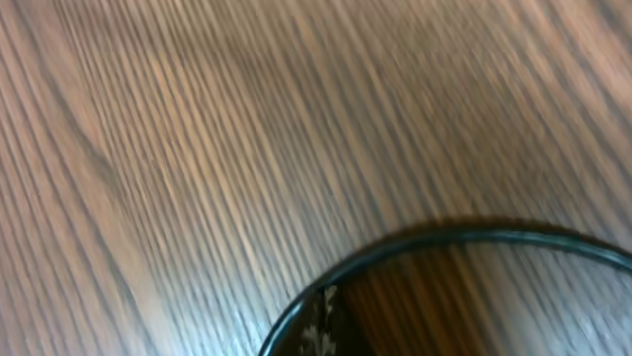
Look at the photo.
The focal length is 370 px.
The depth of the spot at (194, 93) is 11.7 centimeters.
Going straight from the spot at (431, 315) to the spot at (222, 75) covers 9.2 centimeters.
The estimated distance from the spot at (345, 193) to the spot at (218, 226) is 4.0 centimeters.
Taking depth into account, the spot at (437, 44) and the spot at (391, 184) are 4.0 centimeters apart.
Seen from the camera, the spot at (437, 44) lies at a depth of 9.7 centimeters.
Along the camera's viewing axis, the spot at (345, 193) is 10.0 centimeters out.
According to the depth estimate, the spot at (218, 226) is 11.1 centimeters from the camera.
